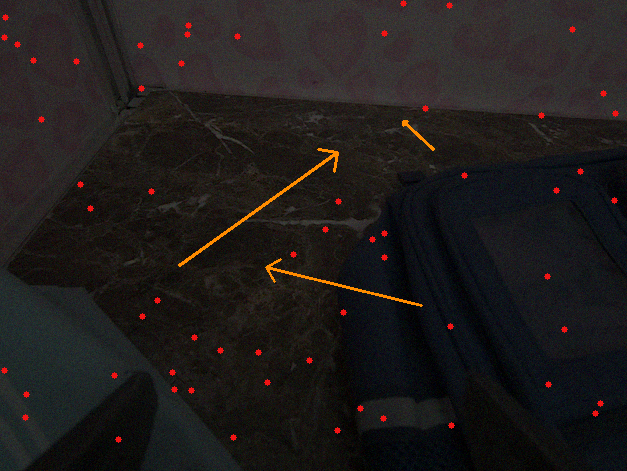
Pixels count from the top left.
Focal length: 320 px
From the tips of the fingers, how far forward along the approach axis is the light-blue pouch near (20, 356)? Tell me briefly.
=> About 1.2 in.
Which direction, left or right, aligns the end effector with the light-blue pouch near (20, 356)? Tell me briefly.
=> Left.
